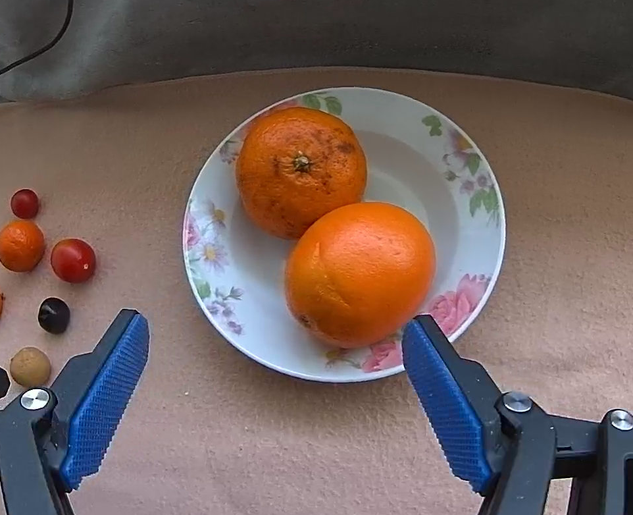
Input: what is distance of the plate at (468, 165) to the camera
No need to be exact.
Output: 22cm
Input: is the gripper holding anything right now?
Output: No, the jaws are open and don't appear to be gripping anything.
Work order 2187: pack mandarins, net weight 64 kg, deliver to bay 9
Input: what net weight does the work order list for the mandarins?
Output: The work order lists a net weight of 64 kg.
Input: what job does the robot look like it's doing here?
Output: Sorting or picking up fruit
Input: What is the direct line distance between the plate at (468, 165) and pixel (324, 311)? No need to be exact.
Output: 12cm
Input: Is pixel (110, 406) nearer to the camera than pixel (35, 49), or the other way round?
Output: Pixel (110, 406)
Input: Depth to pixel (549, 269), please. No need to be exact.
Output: 21cm
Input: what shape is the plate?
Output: Round
